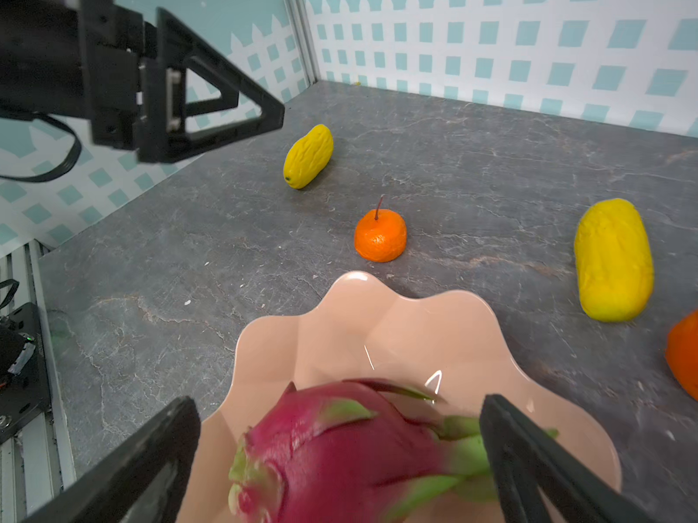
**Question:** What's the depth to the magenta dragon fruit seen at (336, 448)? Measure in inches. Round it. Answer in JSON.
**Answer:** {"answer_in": 6}

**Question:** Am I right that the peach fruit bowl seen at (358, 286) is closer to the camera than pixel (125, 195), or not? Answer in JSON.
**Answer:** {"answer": true}

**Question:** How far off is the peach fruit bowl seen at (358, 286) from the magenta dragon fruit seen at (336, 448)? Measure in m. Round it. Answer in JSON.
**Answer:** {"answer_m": 0.12}

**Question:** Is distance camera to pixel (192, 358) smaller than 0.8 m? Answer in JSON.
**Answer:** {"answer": true}

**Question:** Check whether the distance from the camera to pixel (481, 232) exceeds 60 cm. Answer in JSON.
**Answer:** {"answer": false}

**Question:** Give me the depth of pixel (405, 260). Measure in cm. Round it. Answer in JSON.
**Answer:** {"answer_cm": 34}

